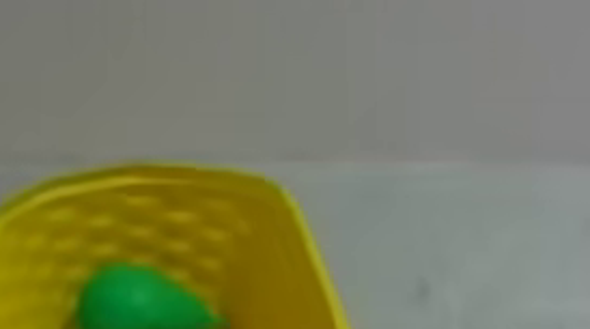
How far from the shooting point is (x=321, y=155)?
0.79 metres

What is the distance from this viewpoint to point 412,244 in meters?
0.69

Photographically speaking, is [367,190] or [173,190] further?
[367,190]

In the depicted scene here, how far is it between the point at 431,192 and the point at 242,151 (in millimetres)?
179

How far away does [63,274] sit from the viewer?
1.803ft

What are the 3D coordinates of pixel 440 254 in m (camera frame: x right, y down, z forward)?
(0.119, 0.073, 0.675)

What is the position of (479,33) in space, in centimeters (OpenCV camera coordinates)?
(16.9, -12.1, 74.7)

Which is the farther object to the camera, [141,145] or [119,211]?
[141,145]

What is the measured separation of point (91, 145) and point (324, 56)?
0.749ft

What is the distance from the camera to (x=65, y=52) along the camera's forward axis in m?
0.72

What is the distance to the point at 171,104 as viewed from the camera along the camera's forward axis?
29.50 inches

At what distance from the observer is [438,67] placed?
75.9 centimetres

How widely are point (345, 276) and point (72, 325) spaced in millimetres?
214

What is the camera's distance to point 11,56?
715 millimetres

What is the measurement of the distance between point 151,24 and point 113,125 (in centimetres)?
10.3

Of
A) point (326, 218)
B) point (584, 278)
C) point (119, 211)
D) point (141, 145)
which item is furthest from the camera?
point (141, 145)

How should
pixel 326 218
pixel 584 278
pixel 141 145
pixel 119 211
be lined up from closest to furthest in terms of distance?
pixel 119 211, pixel 584 278, pixel 326 218, pixel 141 145

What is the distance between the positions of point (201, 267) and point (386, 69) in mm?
278

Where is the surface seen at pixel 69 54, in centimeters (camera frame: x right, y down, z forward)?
(-19.9, -9.9, 71.9)

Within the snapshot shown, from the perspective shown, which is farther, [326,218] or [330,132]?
[330,132]

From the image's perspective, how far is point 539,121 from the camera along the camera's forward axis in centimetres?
79.3

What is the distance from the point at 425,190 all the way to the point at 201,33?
0.24m

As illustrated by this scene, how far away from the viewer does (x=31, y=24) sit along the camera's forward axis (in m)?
0.70
